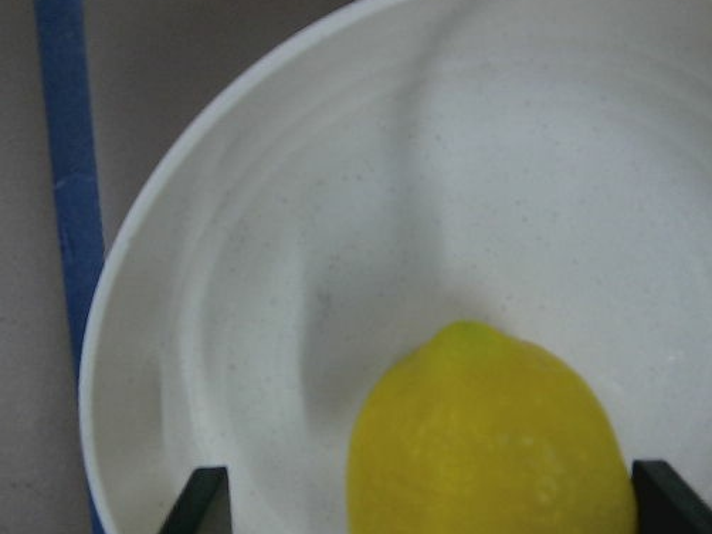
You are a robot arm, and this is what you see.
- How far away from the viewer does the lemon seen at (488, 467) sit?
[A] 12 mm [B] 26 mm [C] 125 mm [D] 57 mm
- [C]
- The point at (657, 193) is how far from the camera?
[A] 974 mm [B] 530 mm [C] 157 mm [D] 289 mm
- [C]
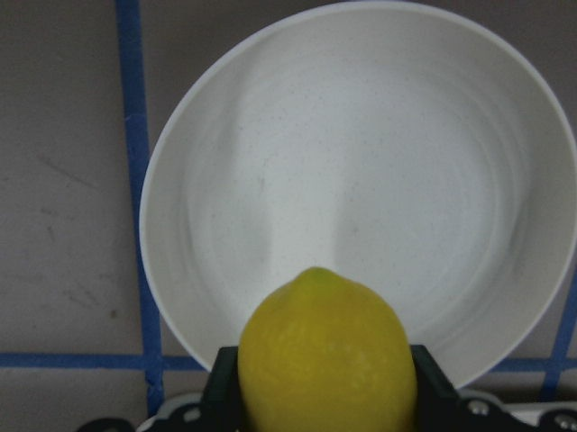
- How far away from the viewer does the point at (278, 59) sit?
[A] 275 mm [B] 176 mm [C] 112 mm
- [B]
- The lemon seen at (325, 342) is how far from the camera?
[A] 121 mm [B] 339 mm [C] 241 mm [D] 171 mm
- [A]
